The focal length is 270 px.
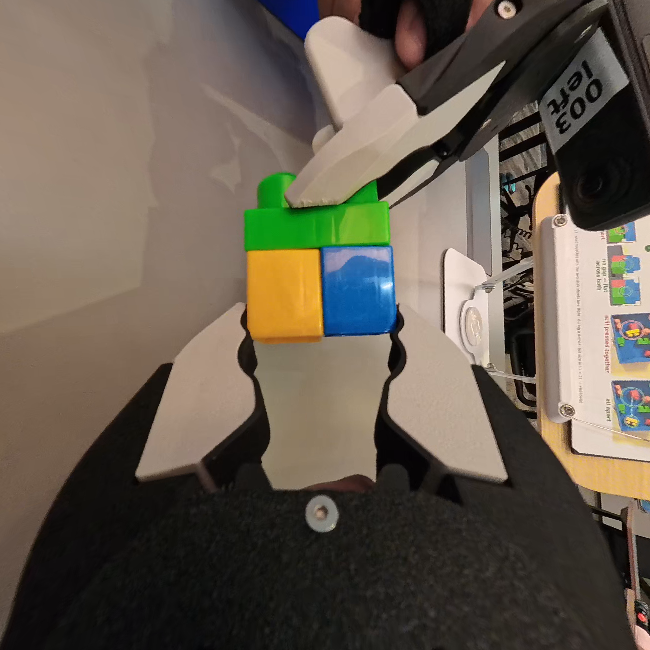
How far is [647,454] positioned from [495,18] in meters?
0.366

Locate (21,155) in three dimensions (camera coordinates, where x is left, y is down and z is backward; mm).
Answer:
(137, -77, -123)

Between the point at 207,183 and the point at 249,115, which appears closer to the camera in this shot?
the point at 207,183

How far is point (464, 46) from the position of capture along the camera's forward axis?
89mm

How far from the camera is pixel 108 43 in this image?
0.481 feet

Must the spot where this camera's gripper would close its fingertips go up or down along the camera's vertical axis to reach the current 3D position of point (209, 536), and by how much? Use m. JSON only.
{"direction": "down", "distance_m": 0.045}

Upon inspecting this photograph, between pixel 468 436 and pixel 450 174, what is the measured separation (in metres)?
0.479

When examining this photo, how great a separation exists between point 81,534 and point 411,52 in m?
0.166

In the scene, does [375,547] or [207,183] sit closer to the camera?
[375,547]

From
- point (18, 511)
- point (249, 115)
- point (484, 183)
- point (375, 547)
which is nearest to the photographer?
point (375, 547)

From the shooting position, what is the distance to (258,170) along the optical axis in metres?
0.204

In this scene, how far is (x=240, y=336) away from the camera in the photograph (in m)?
0.101

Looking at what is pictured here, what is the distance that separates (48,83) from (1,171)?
50 millimetres

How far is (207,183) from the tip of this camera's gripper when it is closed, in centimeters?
11.7

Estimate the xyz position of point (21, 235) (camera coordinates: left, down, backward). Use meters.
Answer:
(0.135, -0.040, -0.122)

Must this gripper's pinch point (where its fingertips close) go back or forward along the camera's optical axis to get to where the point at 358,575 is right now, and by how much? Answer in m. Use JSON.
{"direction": "back", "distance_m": 0.101}

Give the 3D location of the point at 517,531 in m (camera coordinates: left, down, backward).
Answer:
(-0.036, 0.038, -0.050)

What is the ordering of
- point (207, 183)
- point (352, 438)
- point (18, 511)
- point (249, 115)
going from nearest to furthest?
point (18, 511), point (207, 183), point (249, 115), point (352, 438)

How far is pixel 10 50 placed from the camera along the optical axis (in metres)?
0.123

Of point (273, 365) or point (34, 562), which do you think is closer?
point (34, 562)

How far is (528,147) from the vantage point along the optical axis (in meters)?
2.323

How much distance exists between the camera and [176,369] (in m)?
0.086

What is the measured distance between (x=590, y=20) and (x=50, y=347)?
26.6 centimetres

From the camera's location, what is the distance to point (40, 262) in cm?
12.5

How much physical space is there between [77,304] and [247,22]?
236 millimetres

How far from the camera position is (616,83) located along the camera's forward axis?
11.6 cm

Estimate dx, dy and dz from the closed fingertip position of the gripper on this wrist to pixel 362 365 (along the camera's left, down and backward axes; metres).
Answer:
(-0.038, 0.049, -0.126)
